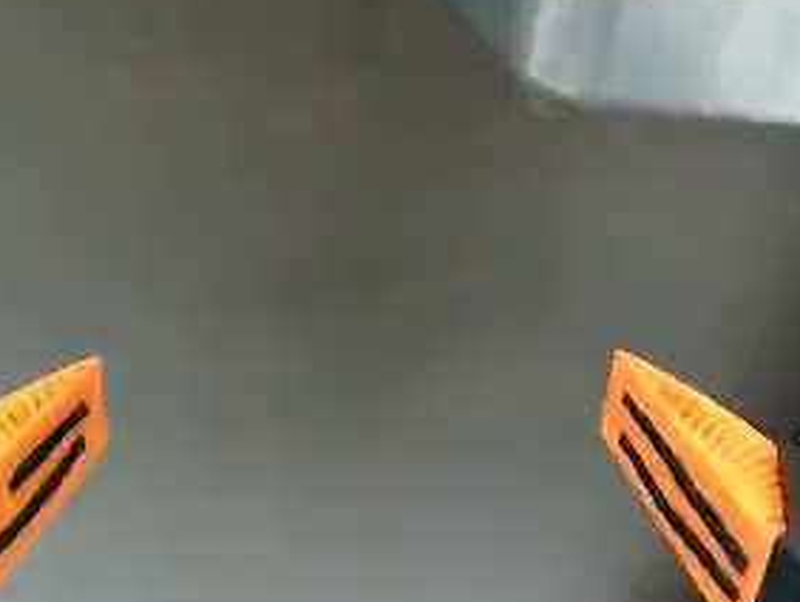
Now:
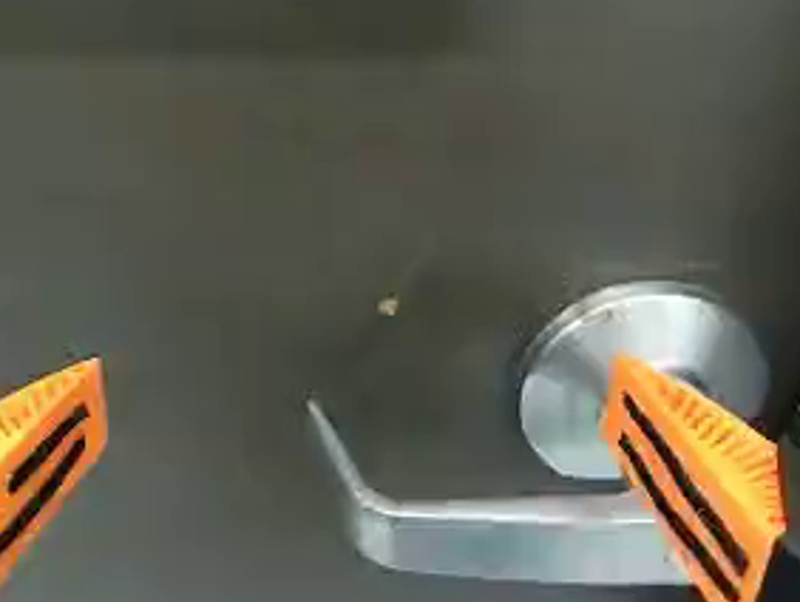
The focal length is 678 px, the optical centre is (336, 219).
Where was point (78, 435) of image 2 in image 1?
on the gripper
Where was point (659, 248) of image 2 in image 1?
out of view
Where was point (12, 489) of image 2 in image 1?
on the gripper
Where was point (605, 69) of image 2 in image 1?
out of view
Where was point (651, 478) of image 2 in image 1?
on the gripper
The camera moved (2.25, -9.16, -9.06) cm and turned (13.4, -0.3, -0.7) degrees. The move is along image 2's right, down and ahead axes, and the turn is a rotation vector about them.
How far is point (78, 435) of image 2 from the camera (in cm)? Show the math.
In image 1: it moves with the camera, so can't triangulate
Depth: about 17.2 cm
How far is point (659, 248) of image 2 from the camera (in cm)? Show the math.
In image 1: out of view, so can't triangulate
Depth: about 23.9 cm
